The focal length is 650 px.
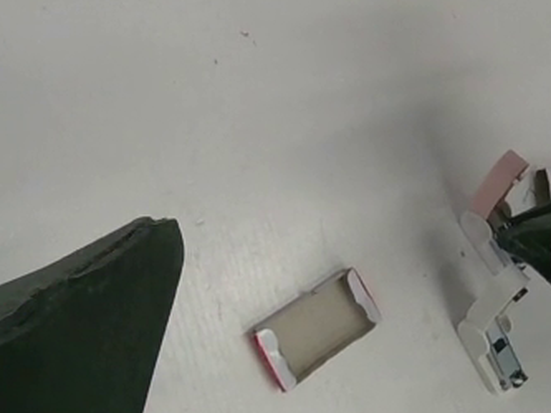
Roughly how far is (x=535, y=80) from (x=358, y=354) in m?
0.26

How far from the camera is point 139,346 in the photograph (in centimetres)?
13.3

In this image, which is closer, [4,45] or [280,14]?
[4,45]

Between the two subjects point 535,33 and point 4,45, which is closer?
point 4,45

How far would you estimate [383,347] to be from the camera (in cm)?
41.1

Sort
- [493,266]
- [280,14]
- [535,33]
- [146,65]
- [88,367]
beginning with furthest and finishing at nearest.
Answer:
[535,33]
[493,266]
[280,14]
[146,65]
[88,367]

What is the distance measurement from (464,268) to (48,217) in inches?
10.44

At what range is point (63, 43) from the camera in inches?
14.27

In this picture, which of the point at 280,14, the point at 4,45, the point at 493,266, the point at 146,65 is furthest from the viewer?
the point at 493,266

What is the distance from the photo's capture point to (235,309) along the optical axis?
380mm

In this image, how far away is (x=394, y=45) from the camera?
1.461 ft

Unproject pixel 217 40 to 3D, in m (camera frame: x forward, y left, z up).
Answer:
(0.396, 0.035, 0.101)

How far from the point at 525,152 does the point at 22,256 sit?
350 millimetres

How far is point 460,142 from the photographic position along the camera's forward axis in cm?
45.6

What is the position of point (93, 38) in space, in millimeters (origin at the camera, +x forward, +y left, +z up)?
(369, 100, 94)

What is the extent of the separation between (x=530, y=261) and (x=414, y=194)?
0.09 metres

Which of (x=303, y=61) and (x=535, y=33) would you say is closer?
(x=303, y=61)

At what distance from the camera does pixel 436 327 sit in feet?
1.40

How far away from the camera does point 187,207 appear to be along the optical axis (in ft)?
1.24

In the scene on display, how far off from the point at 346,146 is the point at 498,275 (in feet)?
0.44

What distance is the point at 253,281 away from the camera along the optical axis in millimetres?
386

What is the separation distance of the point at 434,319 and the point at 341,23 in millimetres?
208

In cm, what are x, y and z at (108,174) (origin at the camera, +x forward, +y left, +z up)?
(36.3, 8.9, 1.8)
